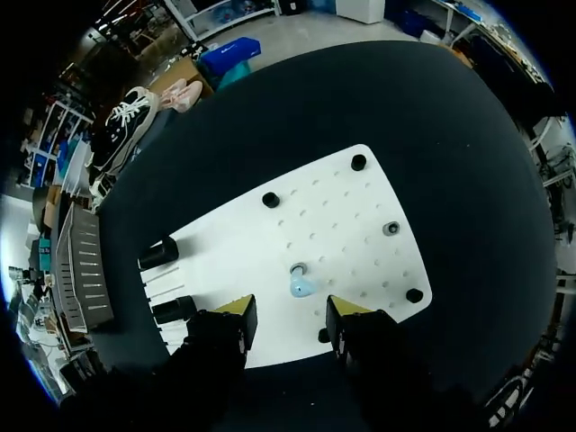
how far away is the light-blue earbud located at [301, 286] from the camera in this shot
Around 11.8 centimeters.
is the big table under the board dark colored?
Yes, it's dark.
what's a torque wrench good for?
It tightens a fastener to a set torque so it isn't over- or under-tightened.
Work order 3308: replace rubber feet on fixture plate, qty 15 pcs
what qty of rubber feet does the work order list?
15 pcs
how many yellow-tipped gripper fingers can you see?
There are two yellow-tipped fingers.
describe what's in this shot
A gripper with yellow-tipped fingers is over a white board with black pegs and a small light-blue item, on a dark table with shoes and a grey basket at the left and a cluttered workshop behind.
